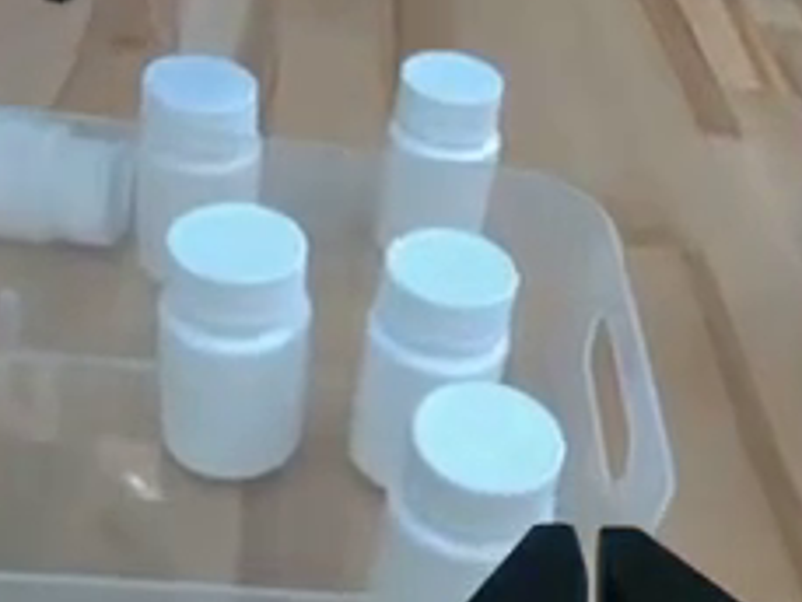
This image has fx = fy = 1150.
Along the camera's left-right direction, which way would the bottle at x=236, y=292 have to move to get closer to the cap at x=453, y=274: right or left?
right
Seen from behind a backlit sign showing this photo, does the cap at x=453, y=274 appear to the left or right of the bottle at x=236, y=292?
left
